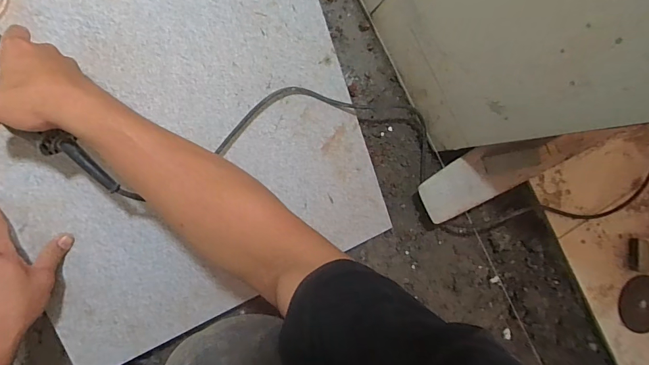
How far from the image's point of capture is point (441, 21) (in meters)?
0.503

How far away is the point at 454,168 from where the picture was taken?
61.9 cm

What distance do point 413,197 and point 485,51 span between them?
0.270m

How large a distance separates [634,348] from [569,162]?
0.338m

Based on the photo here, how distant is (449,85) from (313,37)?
0.685ft

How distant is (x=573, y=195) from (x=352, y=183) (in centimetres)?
36.9

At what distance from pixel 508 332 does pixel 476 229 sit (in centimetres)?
18.9

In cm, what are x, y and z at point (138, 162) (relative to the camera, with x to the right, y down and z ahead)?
(-16.6, -1.8, 33.8)

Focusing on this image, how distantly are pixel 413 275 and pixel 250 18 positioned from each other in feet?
1.573

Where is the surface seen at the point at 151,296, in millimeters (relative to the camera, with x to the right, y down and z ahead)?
(-235, 155, 518)

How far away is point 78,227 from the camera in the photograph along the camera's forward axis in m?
0.477

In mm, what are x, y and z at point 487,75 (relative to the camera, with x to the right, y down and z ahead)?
(192, -126, 486)

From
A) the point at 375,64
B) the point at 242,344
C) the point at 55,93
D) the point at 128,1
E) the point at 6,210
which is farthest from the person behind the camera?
the point at 375,64

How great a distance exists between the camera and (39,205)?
18.01 inches

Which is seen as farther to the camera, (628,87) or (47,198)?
(47,198)

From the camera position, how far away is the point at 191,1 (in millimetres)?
520

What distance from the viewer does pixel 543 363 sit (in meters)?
0.713

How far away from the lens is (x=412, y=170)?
26.62 inches

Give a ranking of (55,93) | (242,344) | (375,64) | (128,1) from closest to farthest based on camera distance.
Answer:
(242,344) → (55,93) → (128,1) → (375,64)

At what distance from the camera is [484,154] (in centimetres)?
63.5

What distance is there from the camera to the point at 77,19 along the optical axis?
1.530 ft

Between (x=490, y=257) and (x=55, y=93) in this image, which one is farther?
(x=490, y=257)

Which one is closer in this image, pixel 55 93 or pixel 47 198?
pixel 55 93
